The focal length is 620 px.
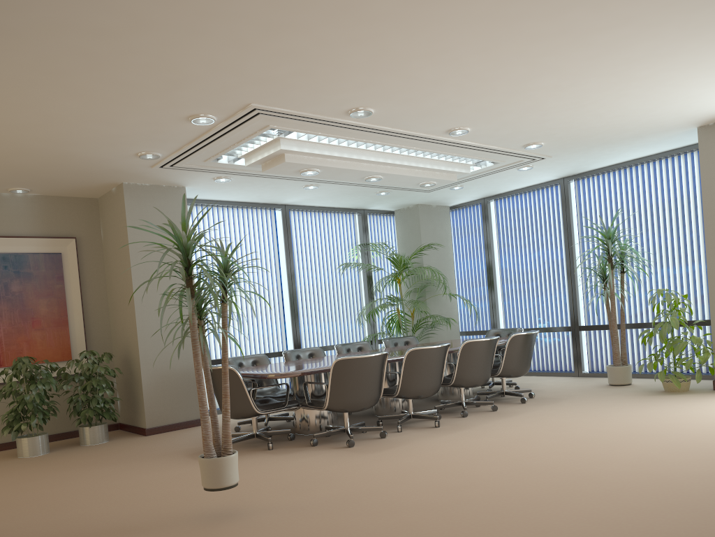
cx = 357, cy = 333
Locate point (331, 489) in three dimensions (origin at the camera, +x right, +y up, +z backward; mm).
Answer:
(-187, -1107, -4402)

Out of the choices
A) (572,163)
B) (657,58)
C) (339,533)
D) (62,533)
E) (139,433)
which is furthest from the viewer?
(572,163)

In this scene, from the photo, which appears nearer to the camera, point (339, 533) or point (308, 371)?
point (339, 533)

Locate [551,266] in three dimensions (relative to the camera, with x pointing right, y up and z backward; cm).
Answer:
(307, 108, -975)

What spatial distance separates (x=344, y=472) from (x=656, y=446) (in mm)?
2449

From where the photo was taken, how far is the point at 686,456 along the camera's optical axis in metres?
4.46

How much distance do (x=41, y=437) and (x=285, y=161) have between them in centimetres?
400

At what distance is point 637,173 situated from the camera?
340 inches

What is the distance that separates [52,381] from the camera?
22.0 ft

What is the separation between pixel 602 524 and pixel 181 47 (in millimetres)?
3829

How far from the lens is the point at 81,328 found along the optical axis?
7.81 meters

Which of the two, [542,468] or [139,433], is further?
[139,433]

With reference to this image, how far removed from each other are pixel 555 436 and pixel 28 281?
626 centimetres

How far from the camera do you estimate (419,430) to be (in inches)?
248

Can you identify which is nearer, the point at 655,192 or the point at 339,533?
the point at 339,533

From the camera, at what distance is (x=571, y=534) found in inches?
125

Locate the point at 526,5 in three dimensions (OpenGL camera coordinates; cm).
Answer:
(105, 204, -383)

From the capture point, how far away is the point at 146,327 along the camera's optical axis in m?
7.45

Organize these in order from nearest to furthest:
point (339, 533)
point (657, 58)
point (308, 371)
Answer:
1. point (339, 533)
2. point (657, 58)
3. point (308, 371)

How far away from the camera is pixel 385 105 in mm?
5439

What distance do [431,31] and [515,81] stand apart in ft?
4.37

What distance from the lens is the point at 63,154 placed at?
6.05 m

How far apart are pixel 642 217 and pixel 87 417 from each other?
7.75 m
